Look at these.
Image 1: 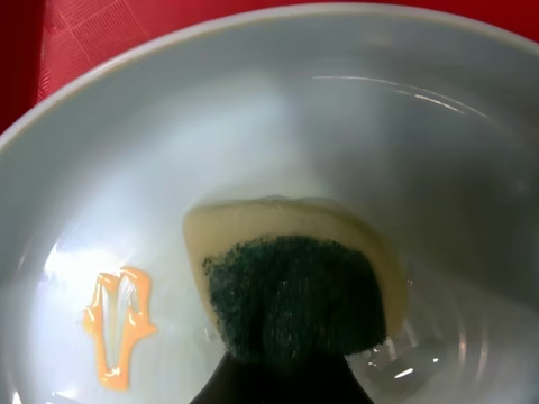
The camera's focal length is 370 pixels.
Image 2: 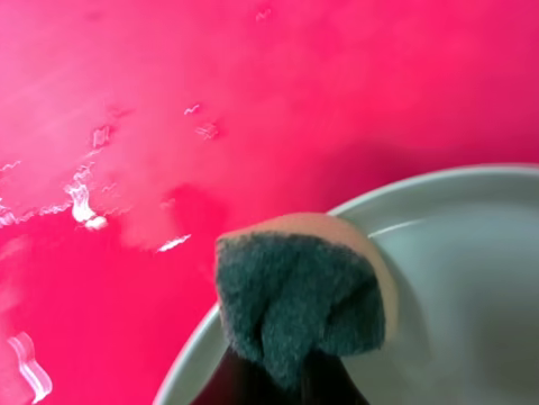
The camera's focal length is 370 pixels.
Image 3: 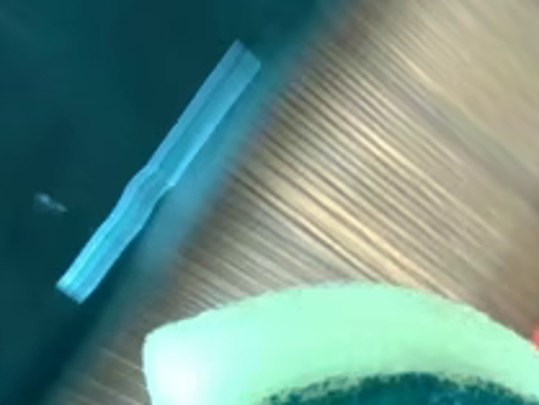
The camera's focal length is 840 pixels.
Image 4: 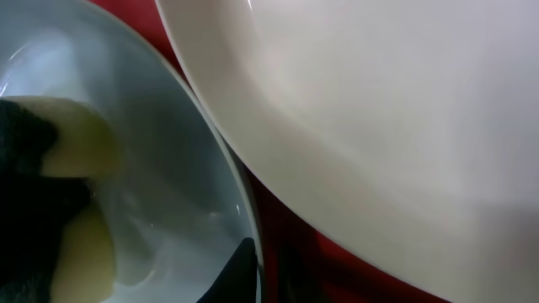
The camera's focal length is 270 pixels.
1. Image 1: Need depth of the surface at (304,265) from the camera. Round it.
9cm.
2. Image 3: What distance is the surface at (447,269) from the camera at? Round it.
25cm.
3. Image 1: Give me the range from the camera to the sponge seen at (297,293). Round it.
9cm.
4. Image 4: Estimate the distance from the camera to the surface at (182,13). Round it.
8cm.
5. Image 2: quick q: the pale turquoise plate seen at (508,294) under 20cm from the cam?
Yes.
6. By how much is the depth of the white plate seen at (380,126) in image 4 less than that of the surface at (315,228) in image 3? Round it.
16cm.
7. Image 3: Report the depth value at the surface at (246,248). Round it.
23cm.
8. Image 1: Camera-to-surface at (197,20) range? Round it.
8cm.
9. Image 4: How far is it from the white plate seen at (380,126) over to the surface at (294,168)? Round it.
3cm.
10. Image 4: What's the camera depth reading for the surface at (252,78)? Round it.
9cm.
